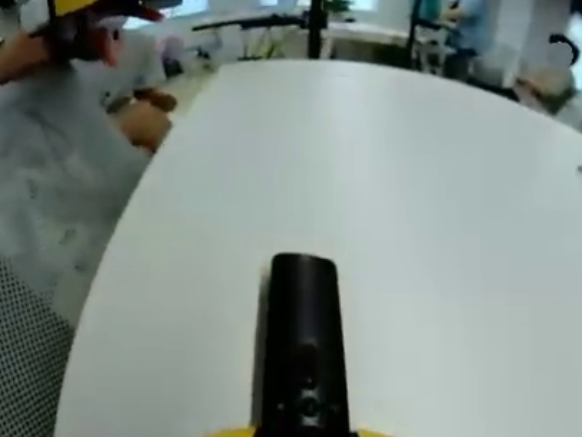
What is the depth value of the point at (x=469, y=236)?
Depth: 20.5cm.
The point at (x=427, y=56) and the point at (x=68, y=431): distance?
roughly 222.1cm
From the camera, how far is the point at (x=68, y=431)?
It's about 9.5cm away.
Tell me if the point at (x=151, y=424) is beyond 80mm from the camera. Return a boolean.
True
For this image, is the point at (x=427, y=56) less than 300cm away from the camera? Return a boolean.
True
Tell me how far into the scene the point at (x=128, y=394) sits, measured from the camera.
Approximately 11.6cm.
